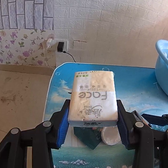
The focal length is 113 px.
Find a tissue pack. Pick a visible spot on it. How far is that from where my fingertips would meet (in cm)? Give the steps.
Where the fingertips would meet: at (92, 102), depth ~ 13.1 cm
Tissue pack: at (93, 95), depth ~ 10.8 cm
Forward = object depth - fingertip depth = 10.8 - 13.1 = -2.3 cm
Right of the fingertips ~ 0.1 cm
Down from the fingertips ~ -1.3 cm
Straight-line distance = sqrt(forward**2 + right**2 + down**2) = sqrt((-2.3)**2 + 0.1**2 + (-1.3)**2) = 2.6 cm
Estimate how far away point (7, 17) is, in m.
0.565
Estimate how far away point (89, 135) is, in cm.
16.5
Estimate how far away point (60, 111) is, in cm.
9.4
